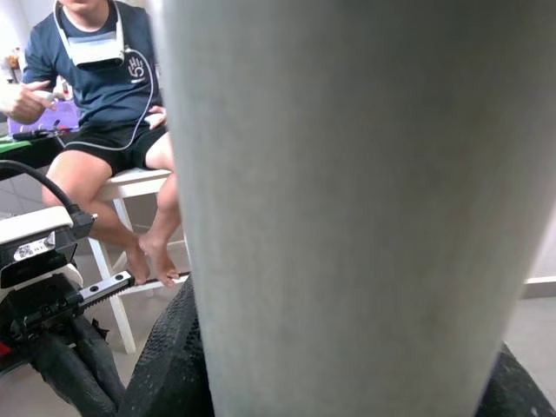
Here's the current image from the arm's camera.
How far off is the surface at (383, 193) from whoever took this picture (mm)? 45
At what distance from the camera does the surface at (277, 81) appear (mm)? 42
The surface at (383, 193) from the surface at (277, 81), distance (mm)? 19
